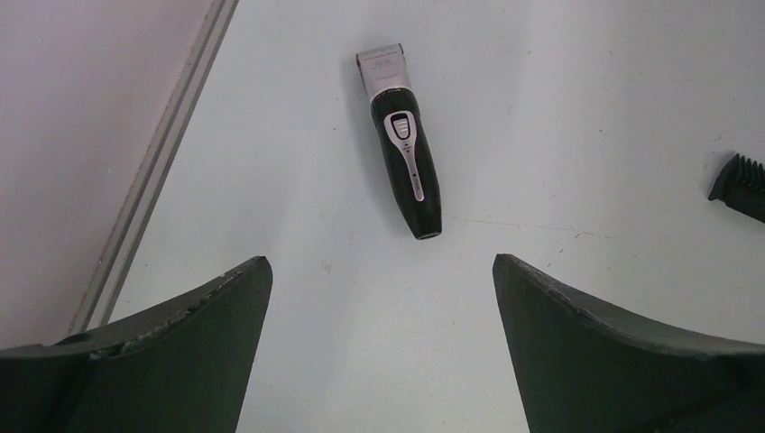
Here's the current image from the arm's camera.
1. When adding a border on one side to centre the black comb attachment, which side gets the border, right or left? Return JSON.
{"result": "right"}
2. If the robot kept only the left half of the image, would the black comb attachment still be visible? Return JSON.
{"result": "no"}
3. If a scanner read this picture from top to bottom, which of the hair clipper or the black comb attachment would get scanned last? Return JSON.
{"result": "the black comb attachment"}
